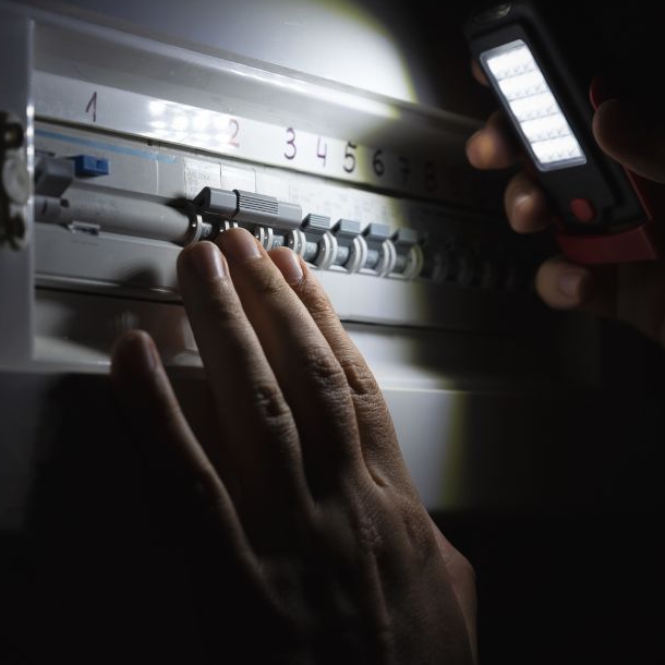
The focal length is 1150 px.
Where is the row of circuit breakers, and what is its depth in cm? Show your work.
Pixel: (265, 225)
Edge pixels: (38, 190), (527, 277)
Apparent size = √((527 - 38)² + (277 - 190)²) = 497 px
Physical size ≈ 22.0 cm
Distance = focal length × physical size / apparent size = 1150 × 22.0 / 497 = 50.9 cm
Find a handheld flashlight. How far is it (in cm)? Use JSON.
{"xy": [560, 123], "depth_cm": 54.5}
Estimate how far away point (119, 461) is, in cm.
44.0
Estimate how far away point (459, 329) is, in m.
0.62
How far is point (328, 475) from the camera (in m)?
0.46
